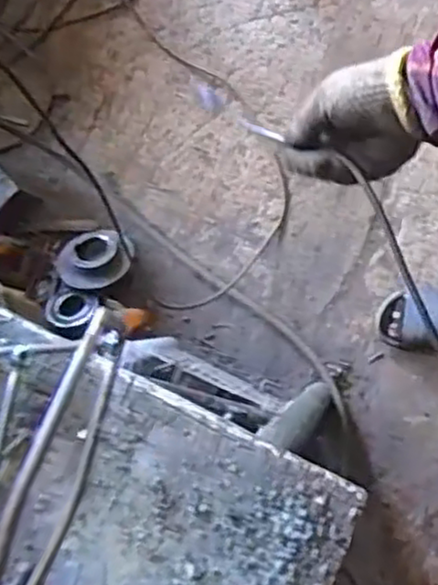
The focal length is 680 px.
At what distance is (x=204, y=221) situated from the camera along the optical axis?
1322 millimetres

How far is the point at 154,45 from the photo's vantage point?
4.431ft

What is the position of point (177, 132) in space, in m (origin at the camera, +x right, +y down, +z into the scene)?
(-0.083, -0.320, 1.340)

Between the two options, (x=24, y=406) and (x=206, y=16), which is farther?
(x=206, y=16)

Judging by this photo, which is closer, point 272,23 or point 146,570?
point 146,570

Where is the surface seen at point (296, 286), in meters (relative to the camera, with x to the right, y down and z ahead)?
(0.148, -0.014, 1.286)

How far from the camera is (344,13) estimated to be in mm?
1284

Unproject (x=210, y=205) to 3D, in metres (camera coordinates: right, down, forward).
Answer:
(-0.015, -0.171, 1.319)

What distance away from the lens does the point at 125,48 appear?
1356 millimetres

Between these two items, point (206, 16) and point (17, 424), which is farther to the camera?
point (206, 16)

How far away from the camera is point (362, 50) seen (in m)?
1.303

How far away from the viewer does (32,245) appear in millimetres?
1325

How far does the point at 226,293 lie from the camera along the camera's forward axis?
129.5cm

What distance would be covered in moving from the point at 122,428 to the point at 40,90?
1.141 metres

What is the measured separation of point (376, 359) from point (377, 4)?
701 millimetres

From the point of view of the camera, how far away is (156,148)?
4.430 feet

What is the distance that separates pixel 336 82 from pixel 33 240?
0.925 m

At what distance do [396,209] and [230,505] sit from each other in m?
0.966

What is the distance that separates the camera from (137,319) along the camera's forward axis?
4.033 ft

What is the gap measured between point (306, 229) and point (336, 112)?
2.548ft

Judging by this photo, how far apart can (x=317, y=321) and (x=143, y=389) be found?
900 millimetres
